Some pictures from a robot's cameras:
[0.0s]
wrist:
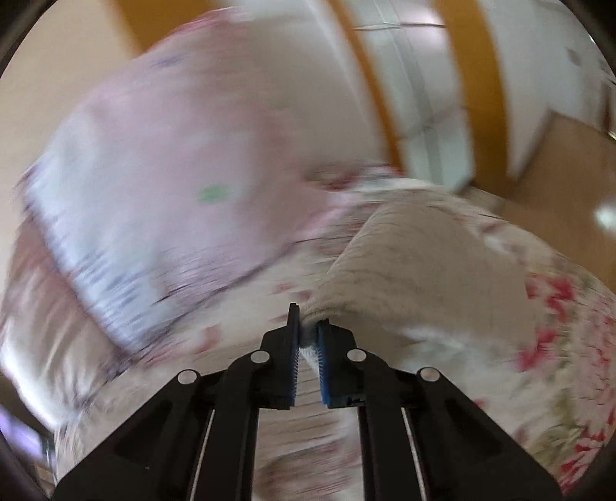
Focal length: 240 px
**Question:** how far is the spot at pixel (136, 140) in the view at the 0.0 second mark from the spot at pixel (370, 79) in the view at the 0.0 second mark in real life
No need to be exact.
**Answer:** 47 centimetres

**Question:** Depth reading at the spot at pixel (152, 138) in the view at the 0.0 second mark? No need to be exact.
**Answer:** 22 centimetres

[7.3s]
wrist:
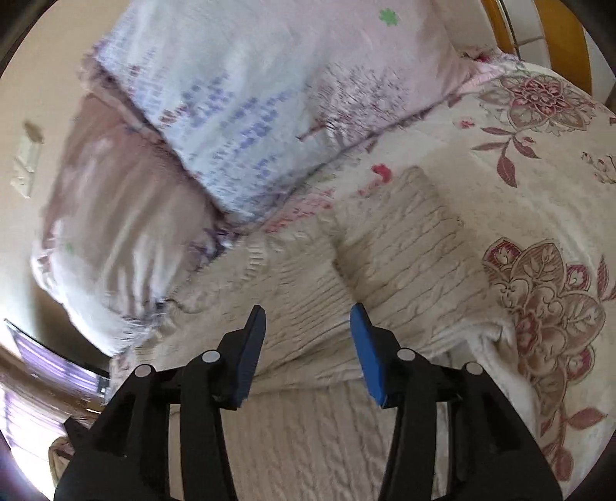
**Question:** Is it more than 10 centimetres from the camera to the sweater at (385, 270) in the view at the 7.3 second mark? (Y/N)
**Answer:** Y

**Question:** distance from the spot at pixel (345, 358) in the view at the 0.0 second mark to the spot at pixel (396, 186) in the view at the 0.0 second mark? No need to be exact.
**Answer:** 35 centimetres

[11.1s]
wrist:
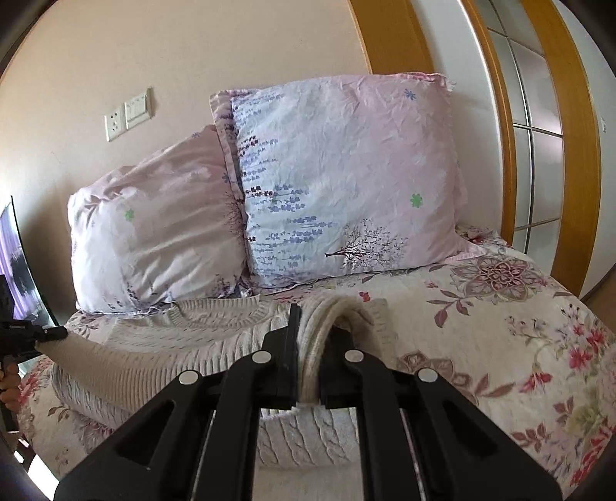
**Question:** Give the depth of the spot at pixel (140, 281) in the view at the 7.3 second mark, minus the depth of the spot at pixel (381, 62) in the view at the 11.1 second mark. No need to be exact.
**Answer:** -8 centimetres

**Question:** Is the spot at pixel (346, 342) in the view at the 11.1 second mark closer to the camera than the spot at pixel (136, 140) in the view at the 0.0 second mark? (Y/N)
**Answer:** Y

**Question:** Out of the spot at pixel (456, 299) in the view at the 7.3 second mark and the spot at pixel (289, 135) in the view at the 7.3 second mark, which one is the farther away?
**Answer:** the spot at pixel (289, 135) in the view at the 7.3 second mark

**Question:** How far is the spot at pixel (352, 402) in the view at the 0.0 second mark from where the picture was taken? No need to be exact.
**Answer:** 6 centimetres

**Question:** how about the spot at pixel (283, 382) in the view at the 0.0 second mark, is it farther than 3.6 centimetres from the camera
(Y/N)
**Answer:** Y

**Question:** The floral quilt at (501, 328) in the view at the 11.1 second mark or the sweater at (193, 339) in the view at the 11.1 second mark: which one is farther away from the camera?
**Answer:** the sweater

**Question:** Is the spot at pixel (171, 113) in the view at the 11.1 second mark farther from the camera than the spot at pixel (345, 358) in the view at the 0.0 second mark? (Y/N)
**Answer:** Y

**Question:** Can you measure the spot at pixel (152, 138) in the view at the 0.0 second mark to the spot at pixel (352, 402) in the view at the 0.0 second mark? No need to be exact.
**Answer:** 32 centimetres

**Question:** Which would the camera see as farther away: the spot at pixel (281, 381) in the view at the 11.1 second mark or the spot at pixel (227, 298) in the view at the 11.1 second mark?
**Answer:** the spot at pixel (227, 298) in the view at the 11.1 second mark

